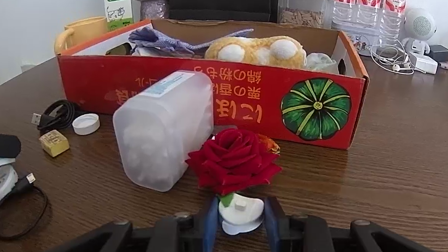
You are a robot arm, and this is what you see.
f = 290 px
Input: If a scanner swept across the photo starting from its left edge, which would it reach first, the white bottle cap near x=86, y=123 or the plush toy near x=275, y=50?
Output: the white bottle cap
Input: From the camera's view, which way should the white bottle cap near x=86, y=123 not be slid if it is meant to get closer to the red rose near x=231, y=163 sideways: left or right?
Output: left
